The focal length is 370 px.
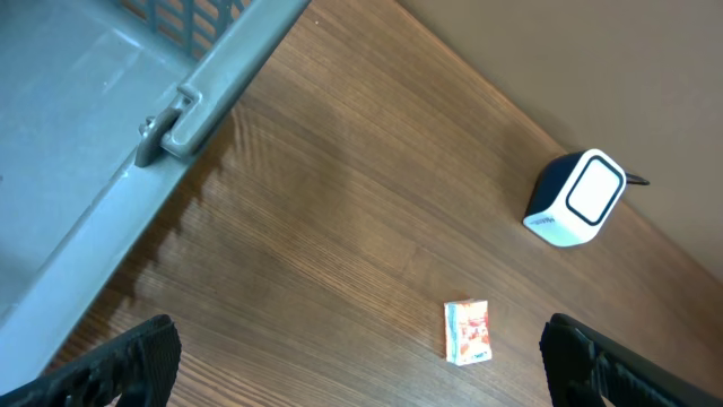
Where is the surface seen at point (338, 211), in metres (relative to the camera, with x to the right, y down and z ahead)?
(-0.029, 0.009, 0.432)

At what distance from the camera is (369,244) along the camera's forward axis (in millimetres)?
442

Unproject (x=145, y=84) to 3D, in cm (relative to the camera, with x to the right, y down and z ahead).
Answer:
(-21.6, -11.9, 36.0)

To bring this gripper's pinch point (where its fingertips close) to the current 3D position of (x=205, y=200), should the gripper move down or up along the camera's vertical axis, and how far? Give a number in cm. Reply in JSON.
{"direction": "up", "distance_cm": 3.8}

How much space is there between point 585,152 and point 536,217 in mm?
107

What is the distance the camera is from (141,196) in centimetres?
21.0

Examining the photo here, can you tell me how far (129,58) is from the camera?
1.173ft

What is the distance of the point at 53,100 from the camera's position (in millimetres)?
330

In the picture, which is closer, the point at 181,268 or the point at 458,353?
the point at 181,268

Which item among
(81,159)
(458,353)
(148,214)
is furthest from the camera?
(458,353)

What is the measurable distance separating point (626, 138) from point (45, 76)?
0.697 m

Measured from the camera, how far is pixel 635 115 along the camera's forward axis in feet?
1.602

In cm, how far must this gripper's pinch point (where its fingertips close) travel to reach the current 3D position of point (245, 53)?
17.5

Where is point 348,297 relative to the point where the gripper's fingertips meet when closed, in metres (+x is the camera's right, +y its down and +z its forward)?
(-0.016, 0.073, 0.326)

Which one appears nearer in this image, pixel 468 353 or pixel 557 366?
pixel 557 366

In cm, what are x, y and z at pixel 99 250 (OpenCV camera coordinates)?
(-14.7, 2.6, 20.3)

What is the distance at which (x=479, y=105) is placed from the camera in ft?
1.761

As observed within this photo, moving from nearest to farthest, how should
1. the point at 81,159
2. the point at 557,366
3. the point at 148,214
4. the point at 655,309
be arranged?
1. the point at 557,366
2. the point at 148,214
3. the point at 81,159
4. the point at 655,309

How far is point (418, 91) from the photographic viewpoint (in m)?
0.500

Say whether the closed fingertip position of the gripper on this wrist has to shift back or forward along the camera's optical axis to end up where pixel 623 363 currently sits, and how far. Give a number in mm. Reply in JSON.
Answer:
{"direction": "back", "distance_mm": 28}

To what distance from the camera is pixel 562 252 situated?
558 millimetres

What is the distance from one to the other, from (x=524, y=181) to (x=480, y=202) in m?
0.092

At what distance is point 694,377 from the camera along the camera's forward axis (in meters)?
0.637

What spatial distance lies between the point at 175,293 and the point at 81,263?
0.168 m

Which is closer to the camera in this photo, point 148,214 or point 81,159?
point 148,214

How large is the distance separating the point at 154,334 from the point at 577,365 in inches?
3.78

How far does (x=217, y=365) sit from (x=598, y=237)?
1.921ft
